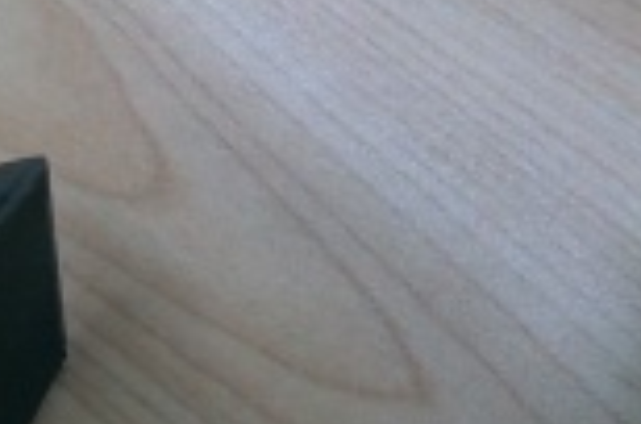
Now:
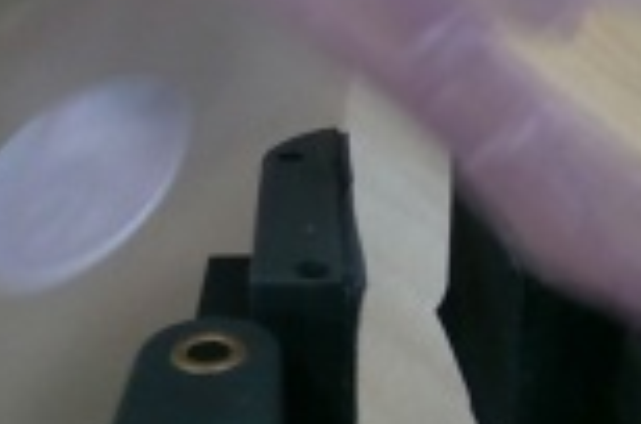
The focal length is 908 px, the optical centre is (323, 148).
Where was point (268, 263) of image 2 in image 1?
on the gripper
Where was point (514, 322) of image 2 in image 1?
on the gripper
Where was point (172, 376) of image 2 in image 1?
on the gripper
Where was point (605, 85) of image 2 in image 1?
out of view
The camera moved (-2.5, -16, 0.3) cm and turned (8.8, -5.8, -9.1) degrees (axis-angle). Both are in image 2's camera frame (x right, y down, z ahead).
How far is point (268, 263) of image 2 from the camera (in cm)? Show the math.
Match in image 1: it moves with the camera, so can't triangulate
Depth ≈ 7.8 cm
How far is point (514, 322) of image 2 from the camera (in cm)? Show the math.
Match in image 1: it moves with the camera, so can't triangulate
Depth ≈ 7.9 cm
